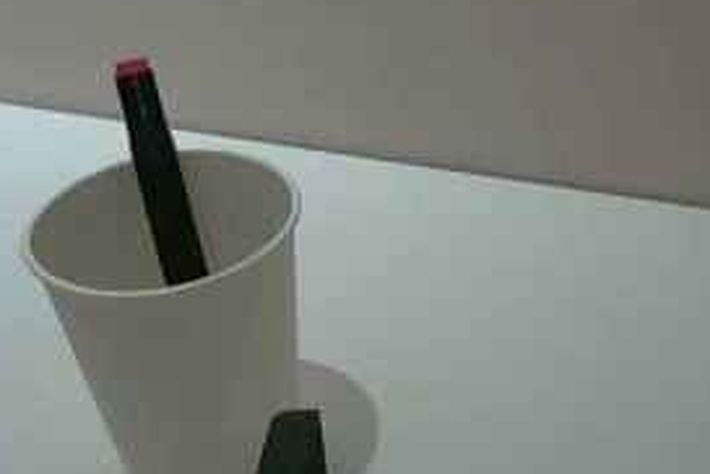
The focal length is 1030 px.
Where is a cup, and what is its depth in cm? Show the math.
Pixel: (191, 363)
Edges: (86, 382), (292, 282)
Size in pixels = √((292 − 86)² + (382 − 282)²) = 229 px
True size ≈ 7.3 cm
Depth = focal length × true size / size in pixels = 1030 × 7.3 / 229 = 32.8 cm
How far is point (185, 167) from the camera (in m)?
0.373
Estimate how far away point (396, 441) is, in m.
0.401
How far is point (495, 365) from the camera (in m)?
0.437
